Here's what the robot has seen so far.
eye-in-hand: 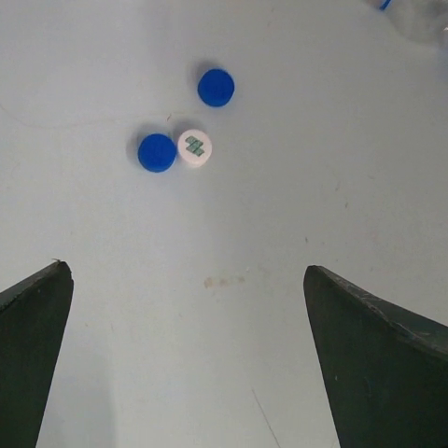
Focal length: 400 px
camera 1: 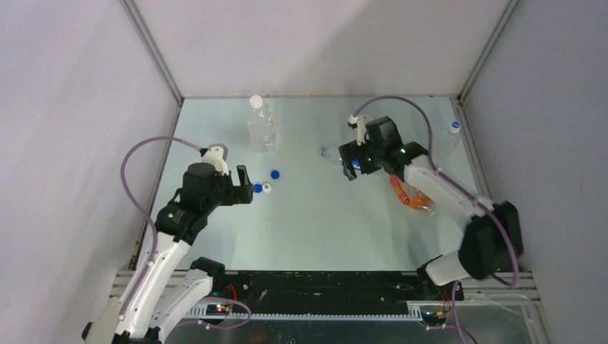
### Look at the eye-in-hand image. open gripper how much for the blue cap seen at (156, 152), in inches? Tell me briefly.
My estimate is 1.2 in.

